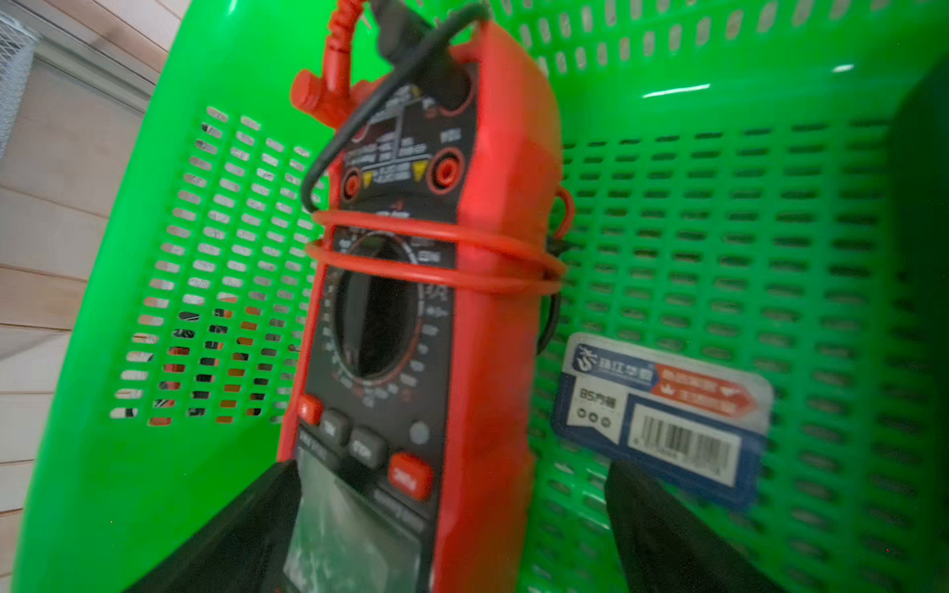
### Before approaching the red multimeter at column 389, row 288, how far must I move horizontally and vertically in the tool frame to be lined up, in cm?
Left 1.8 cm, then up 4.9 cm.

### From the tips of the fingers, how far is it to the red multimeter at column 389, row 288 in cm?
Approximately 5.5 cm.

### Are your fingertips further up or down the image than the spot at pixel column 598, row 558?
Up.

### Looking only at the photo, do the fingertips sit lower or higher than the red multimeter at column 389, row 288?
Lower.

